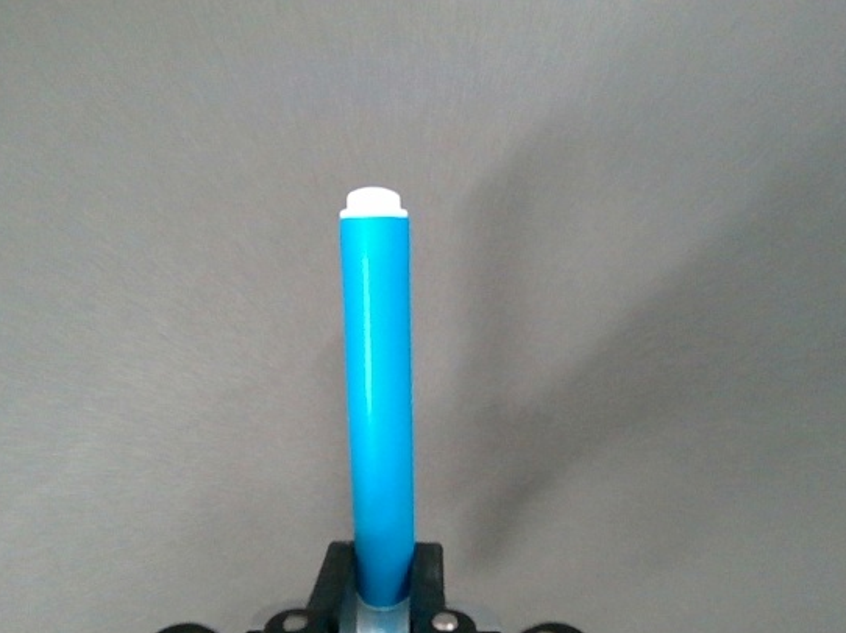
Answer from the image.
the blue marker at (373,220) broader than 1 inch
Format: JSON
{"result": false}
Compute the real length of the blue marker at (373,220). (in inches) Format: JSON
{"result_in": 4.0}
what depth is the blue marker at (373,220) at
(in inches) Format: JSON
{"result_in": 5.1}
